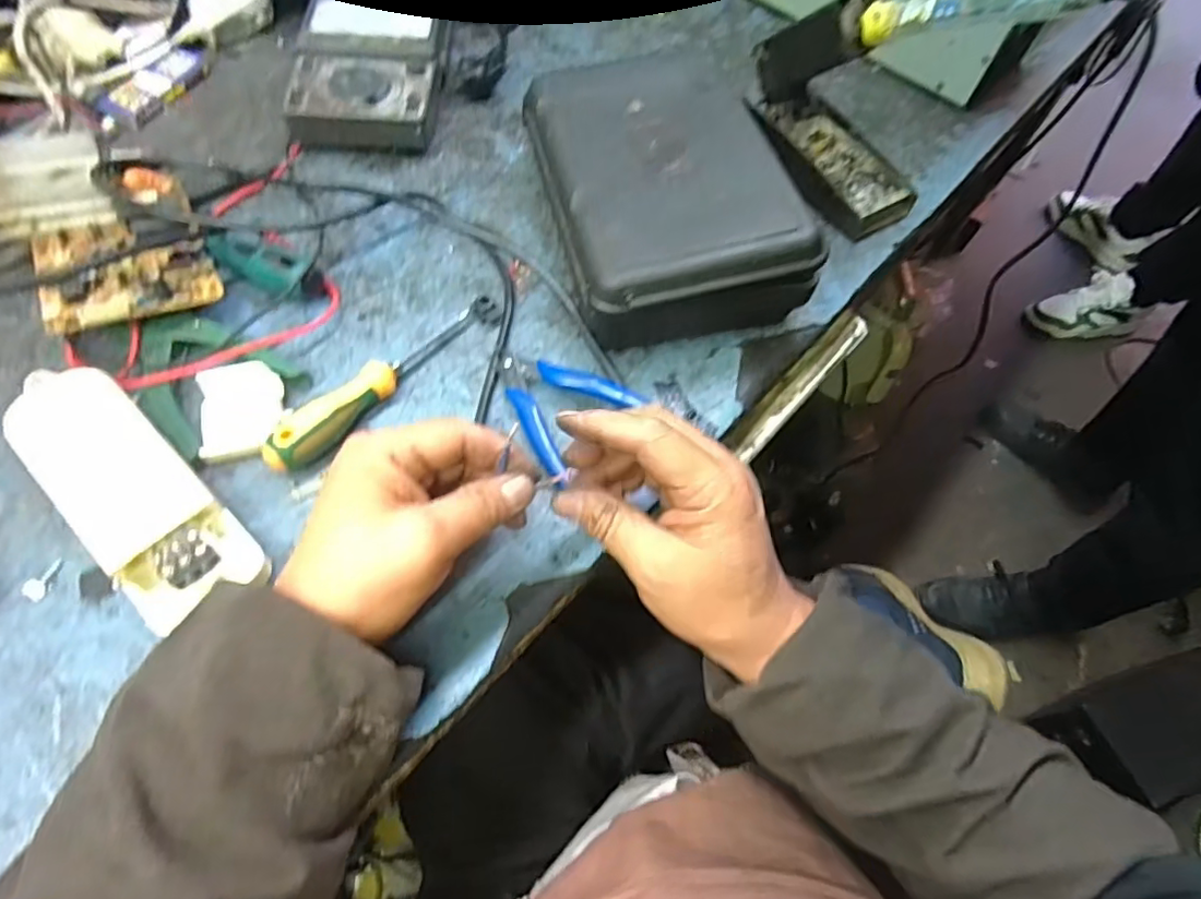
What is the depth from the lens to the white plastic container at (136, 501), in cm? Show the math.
Opposite edges: (29, 373), (208, 593)
Real span across the line of sight ≈ 16.0 cm
Span in pixels = sqrt((208 - 29)^2 + (593 - 373)^2) = 284 px
Focal length ≈ 640 px
Depth = focal length * real span / span in pixels = 640 * 16.0 / 284 = 36.1 cm
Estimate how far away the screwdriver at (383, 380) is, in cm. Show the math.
Opposite edges: (262, 459), (496, 316)
Real span across the line of sight ≈ 17.6 cm
Span in pixels = sqrt((496 - 262)^2 + (459 - 316)^2) = 274 px
Depth = focal length * real span / span in pixels = 640 * 17.6 / 274 = 41.1 cm
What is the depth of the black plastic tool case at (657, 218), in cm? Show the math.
Opposite edges: (634, 57), (716, 333)
Real span across the line of sight ≈ 21.1 cm
Span in pixels = sqrt((716 - 634)^2 + (333 - 57)^2) = 288 px
Depth = focal length * real span / span in pixels = 640 * 21.1 / 288 = 46.9 cm
